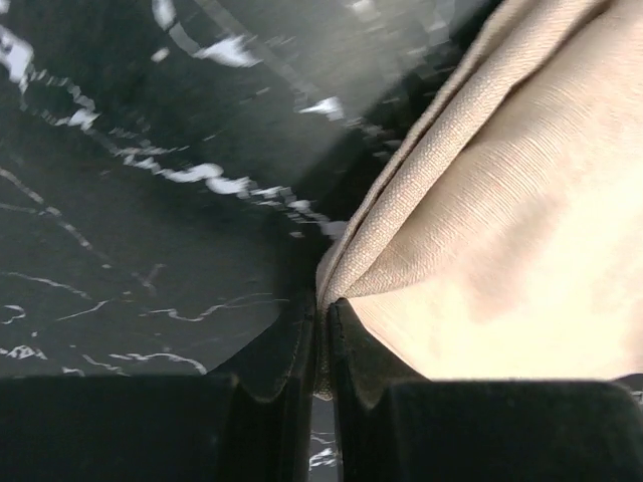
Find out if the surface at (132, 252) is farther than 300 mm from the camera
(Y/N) N
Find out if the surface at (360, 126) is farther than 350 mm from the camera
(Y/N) N
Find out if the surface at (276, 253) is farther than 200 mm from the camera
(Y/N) N
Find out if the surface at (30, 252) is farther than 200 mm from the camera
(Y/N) N
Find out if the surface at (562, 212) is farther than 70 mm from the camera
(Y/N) Y
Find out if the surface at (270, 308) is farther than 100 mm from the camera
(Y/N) Y
